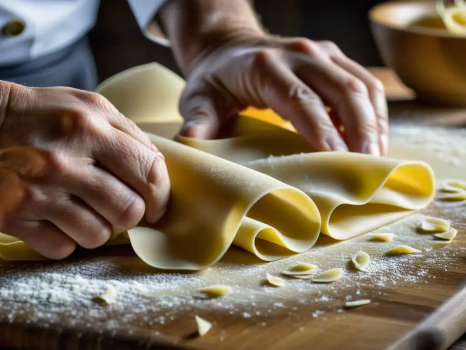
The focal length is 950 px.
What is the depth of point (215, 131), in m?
0.788
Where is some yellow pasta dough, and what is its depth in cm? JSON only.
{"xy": [300, 270], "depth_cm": 59.9}
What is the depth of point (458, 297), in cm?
56.2
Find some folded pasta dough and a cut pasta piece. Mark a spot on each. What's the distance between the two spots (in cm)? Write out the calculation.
Folded pasta dough: at (330, 177), depth: about 67.6 cm
Cut pasta piece: at (402, 250), depth: about 62.1 cm
Difference across the image: about 6.3 cm
Depth difference = 67.6 - 62.1 = 5.5 cm
Straight-line distance = sqrt(difference across the image^2 + depth difference^2) = sqrt(6.3^2 + 5.5^2) = 8.4 cm
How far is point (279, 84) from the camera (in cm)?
77.2
